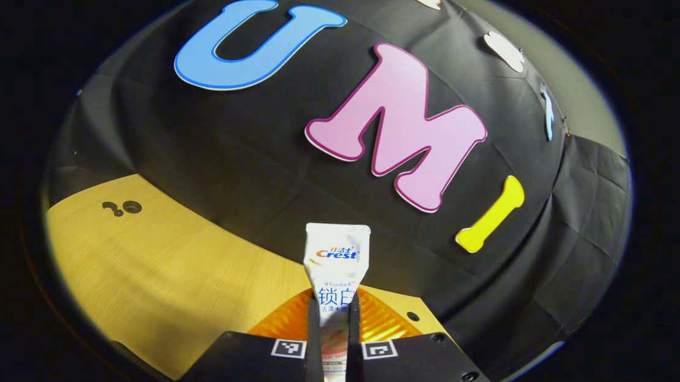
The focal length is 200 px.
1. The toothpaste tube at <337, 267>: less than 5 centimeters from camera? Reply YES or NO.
NO
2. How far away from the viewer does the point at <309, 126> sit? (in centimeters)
about 33.5 centimeters
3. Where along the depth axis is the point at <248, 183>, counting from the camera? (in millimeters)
about 377 millimeters
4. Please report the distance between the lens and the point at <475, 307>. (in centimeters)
about 55.7 centimeters
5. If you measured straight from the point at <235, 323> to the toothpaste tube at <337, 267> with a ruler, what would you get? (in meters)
about 0.260 meters
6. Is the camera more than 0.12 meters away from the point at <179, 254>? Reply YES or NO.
YES
